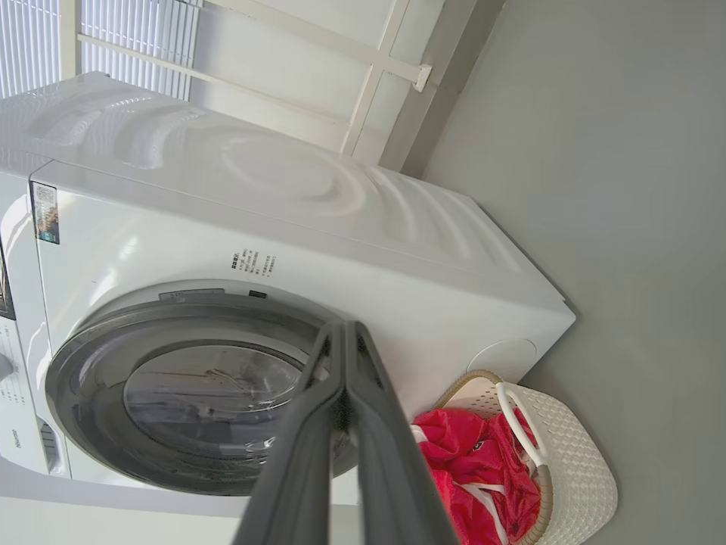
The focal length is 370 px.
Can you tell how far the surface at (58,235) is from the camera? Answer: approximately 36.7 cm
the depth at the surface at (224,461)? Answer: approximately 63.3 cm
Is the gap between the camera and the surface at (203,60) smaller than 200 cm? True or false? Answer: true
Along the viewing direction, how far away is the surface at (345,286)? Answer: approximately 45.0 cm
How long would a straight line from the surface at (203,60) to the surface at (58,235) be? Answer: approximately 90.7 cm
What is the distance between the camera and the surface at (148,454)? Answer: approximately 57.0 cm
